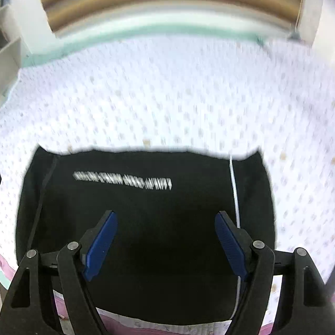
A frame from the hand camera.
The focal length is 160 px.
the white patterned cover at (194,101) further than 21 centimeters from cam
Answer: Yes
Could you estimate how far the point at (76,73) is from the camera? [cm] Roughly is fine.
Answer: 55 centimeters
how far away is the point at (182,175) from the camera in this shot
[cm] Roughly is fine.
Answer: 25 centimeters
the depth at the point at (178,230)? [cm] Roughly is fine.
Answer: 22 centimeters
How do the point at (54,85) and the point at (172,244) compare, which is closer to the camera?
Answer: The point at (172,244)
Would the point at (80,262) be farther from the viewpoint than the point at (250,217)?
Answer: No
